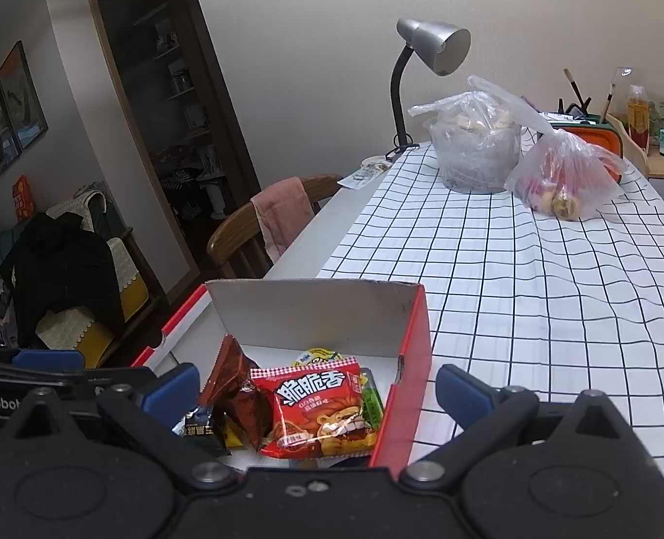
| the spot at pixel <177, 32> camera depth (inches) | 87.4 |
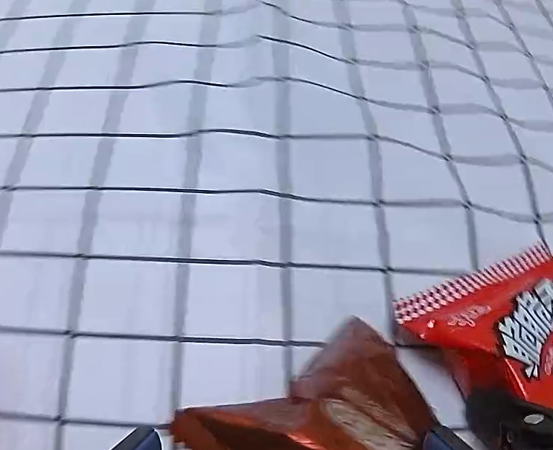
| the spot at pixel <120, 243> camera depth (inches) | 9.9 |
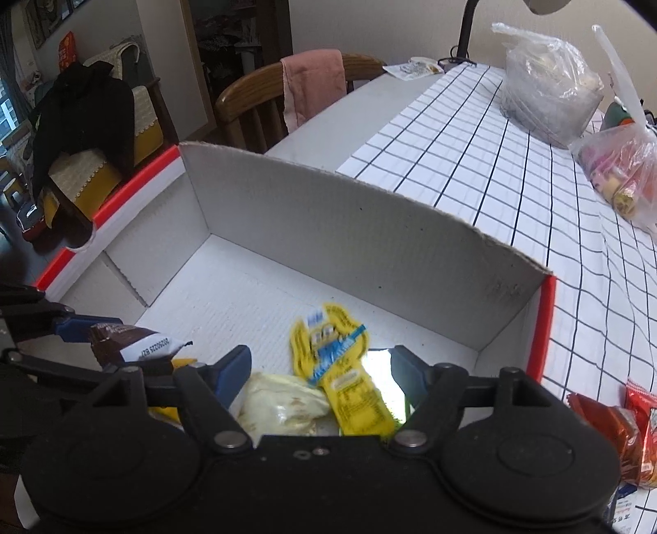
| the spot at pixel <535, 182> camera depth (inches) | 13.4 |
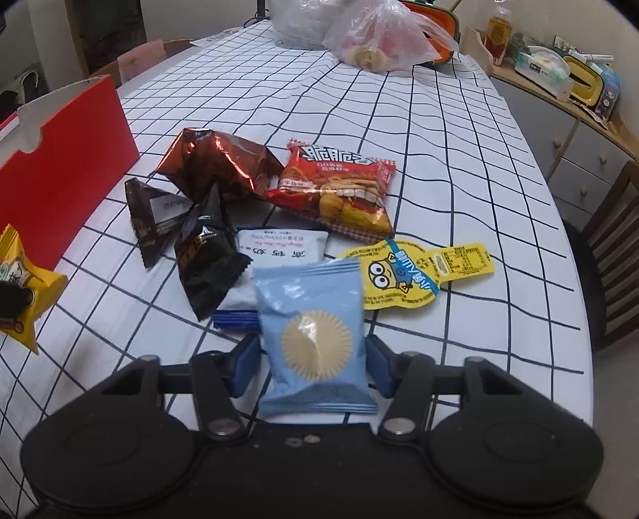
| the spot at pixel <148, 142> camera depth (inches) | 11.7 |
